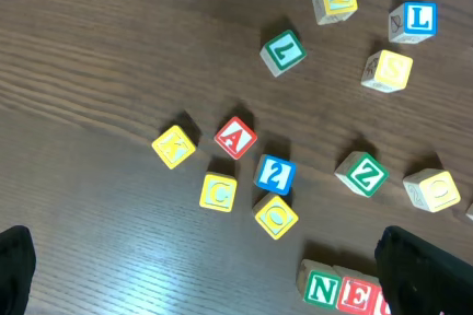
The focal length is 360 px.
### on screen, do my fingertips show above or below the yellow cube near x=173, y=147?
below

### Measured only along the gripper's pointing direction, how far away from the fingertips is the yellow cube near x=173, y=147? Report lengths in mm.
about 212 mm

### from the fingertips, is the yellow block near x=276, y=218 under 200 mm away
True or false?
false

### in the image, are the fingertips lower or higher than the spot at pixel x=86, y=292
higher

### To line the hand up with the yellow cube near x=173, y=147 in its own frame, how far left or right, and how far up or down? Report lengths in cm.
left: 2.6 cm, down: 9.2 cm

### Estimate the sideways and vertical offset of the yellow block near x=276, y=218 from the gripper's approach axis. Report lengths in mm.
right: 68 mm, down: 148 mm

